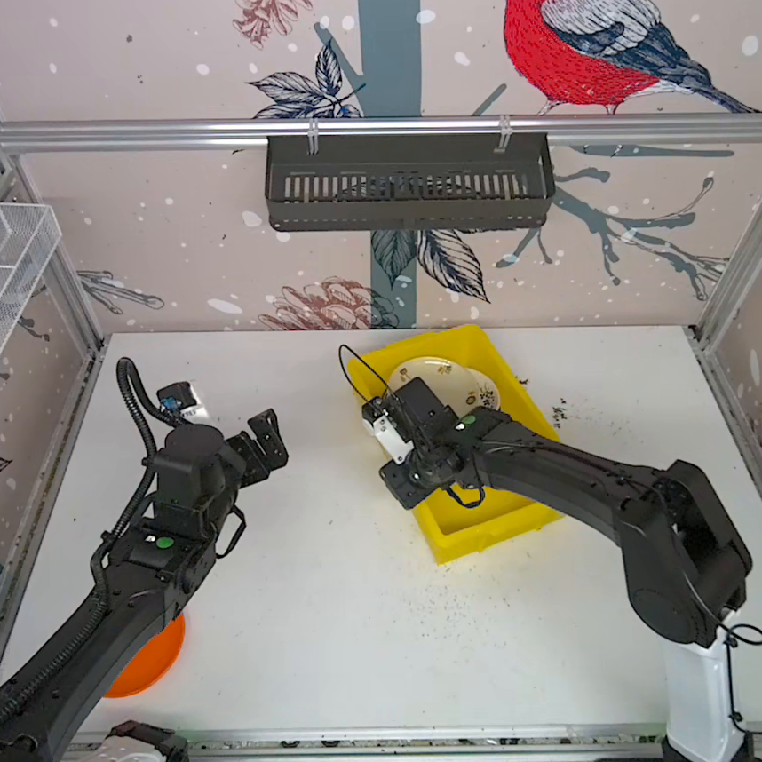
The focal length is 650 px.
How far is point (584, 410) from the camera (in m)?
1.139
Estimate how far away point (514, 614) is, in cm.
90.1
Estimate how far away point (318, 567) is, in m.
0.939
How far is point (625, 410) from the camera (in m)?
1.133
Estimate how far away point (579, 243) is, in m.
1.160
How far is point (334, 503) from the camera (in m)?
1.008
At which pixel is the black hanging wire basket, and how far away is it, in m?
(319, 183), 0.969 m
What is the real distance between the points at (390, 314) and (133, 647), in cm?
84.6
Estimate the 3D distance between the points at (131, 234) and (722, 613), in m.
1.017
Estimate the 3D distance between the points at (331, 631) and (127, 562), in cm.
37.9
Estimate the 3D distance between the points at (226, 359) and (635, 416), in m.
0.753
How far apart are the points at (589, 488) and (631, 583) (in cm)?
8.6
